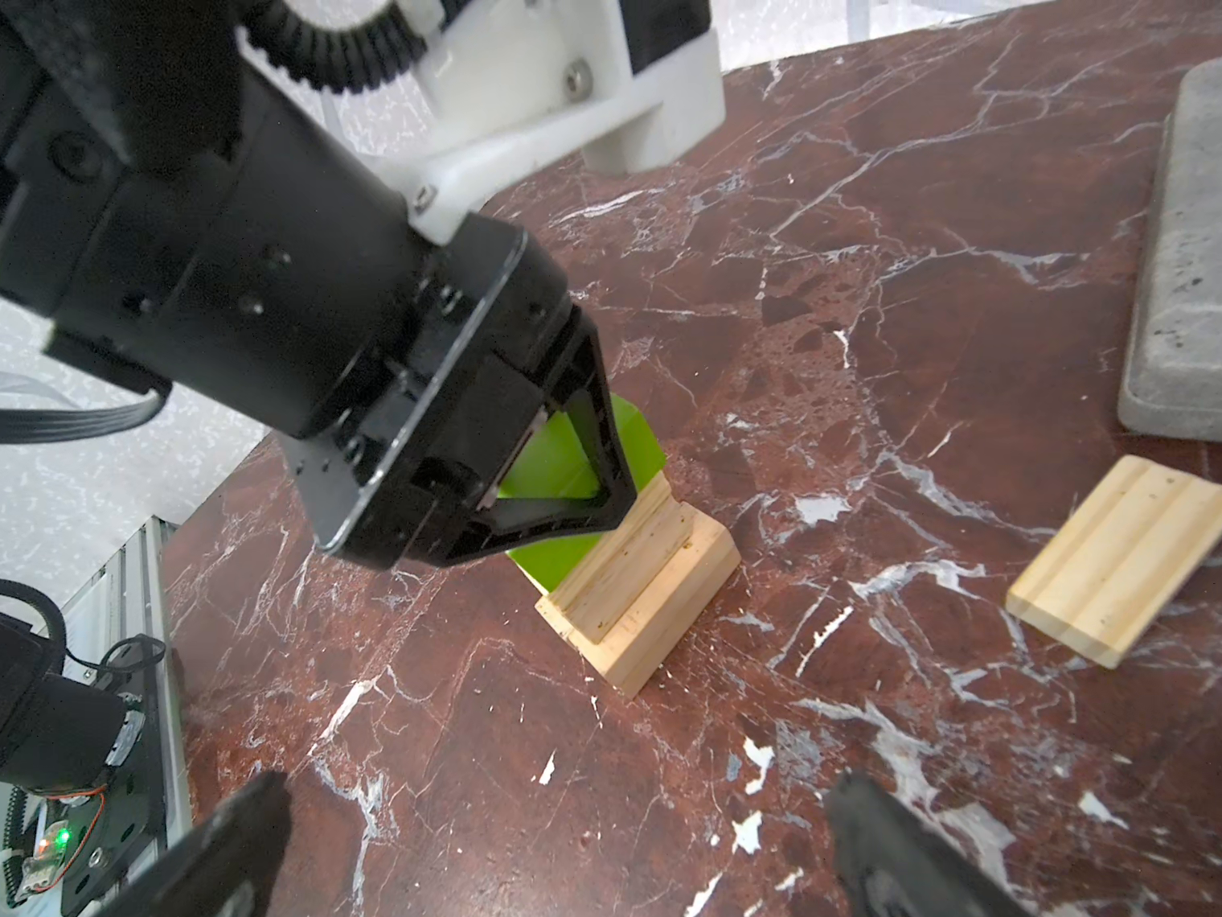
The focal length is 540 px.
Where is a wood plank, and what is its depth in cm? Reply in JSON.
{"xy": [1154, 517], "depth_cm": 16.6}
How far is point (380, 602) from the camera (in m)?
0.352
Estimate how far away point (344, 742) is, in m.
0.300
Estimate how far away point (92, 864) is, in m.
0.336
